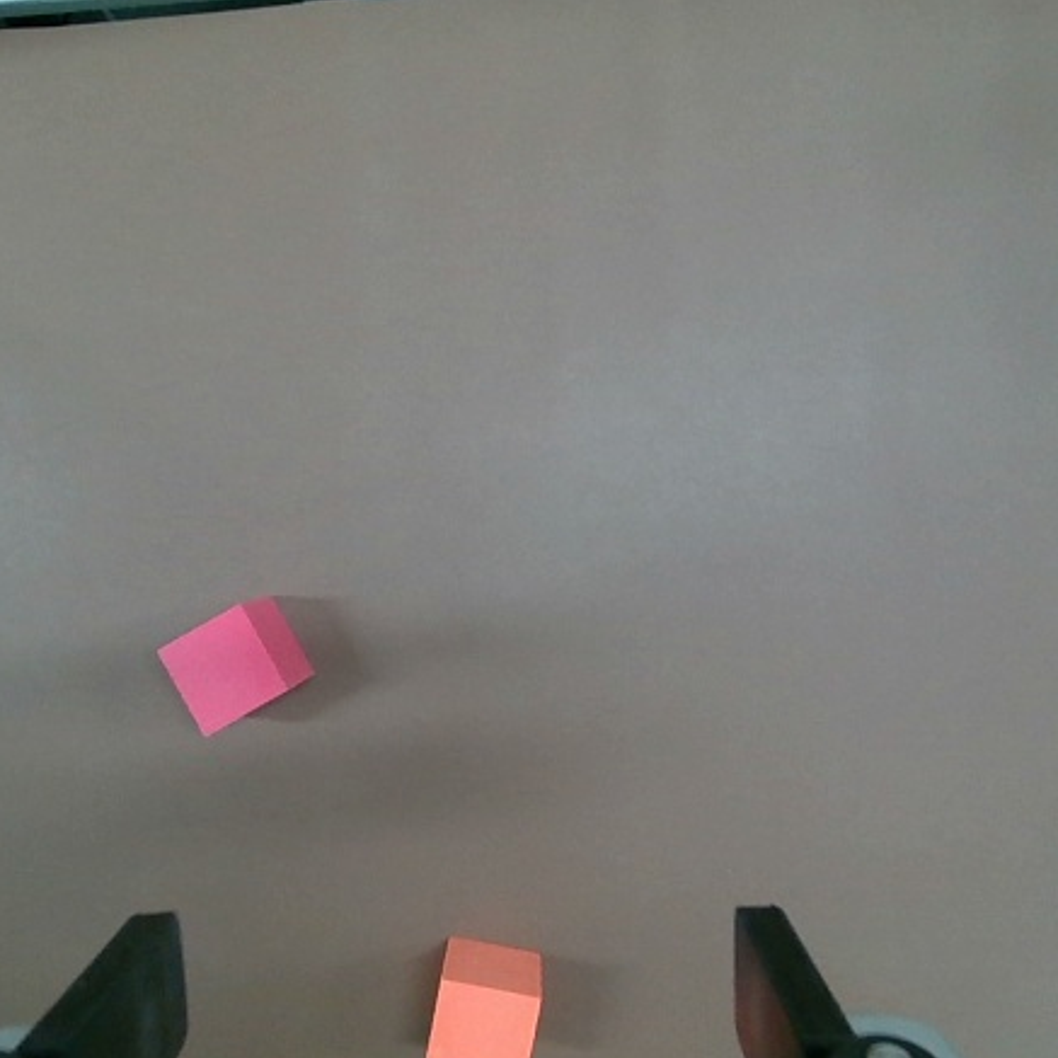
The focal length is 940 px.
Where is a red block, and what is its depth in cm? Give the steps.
Position in the image: (236, 664)
Endpoints: (179, 695), (291, 632)
Apparent span = sqrt((291 - 179)^2 + (695 - 632)^2) = 129 px
Actual span ≈ 7.6 cm
Depth = focal length * actual span / apparent span = 940 * 7.6 / 129 = 55.4 cm
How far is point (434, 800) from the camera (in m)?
0.614
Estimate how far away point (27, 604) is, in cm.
61.5
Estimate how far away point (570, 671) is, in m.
0.606
